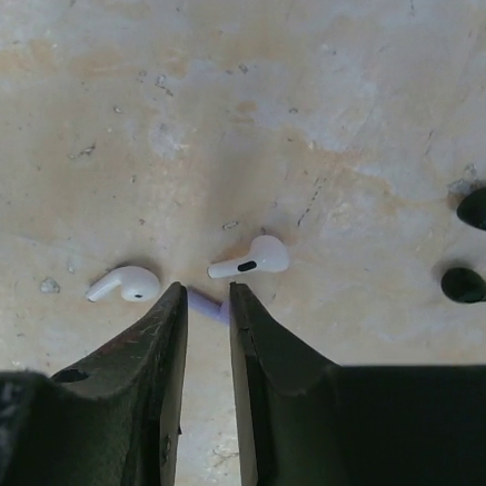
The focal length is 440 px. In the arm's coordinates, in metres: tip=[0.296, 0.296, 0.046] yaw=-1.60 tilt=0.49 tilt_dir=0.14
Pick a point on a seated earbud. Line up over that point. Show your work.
Seated earbud: pixel (462, 285)
Going straight down, the gripper lands at: (217, 252)
Offset right in the picture: about 0.094 m
Offset up in the picture: about -0.005 m
Picture right, in the arm's axes = (cos(yaw), sin(yaw)) = (cos(-1.60), sin(-1.60)) = (-0.029, -1.000)
Picture up, in the arm's axes = (-sin(yaw), cos(yaw)) = (1.000, -0.029)
Move = offset right * picture right + offset up * picture up = 0.094 * (-0.029, -1.000) + (-0.005) * (1.000, -0.029) = (-0.008, -0.094) m
Goal = tip + move = (0.296, 0.296) + (-0.008, -0.094) = (0.288, 0.202) m
Length of the move = sqrt((-0.008)^2 + (-0.094)^2) = 0.094 m
Lined up before the move (within 0.02 m)? 0.094 >= 0.02, so no
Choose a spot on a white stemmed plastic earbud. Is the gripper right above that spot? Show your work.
White stemmed plastic earbud: pixel (140, 283)
Going straight down, the gripper lands at: (217, 252)
Offset right in the picture: about -0.030 m
Offset up in the picture: about -0.011 m
Picture right, in the arm's axes = (cos(yaw), sin(yaw)) = (cos(-1.60), sin(-1.60)) = (-0.029, -1.000)
Picture up, in the arm's axes = (-sin(yaw), cos(yaw)) = (1.000, -0.029)
Move = offset right * picture right + offset up * picture up = -0.030 * (-0.029, -1.000) + (-0.011) * (1.000, -0.029) = (-0.010, 0.030) m
Goal = tip + move = (0.296, 0.296) + (-0.010, 0.030) = (0.286, 0.326) m
Length of the move = sqrt((-0.010)^2 + 0.030^2) = 0.032 m
Lined up (within 0.02 m)? 0.032 >= 0.02, so no
